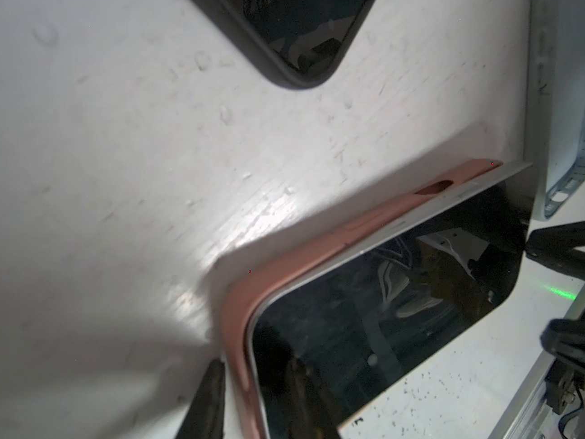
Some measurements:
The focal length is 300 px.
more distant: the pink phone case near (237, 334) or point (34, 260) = pink phone case near (237, 334)
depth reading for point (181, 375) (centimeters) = 8.9
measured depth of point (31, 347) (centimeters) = 6.3
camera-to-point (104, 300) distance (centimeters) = 7.0
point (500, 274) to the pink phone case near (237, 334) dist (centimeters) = 13.0
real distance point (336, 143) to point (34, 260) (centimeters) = 8.4
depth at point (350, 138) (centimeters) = 10.0
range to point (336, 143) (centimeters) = 9.7
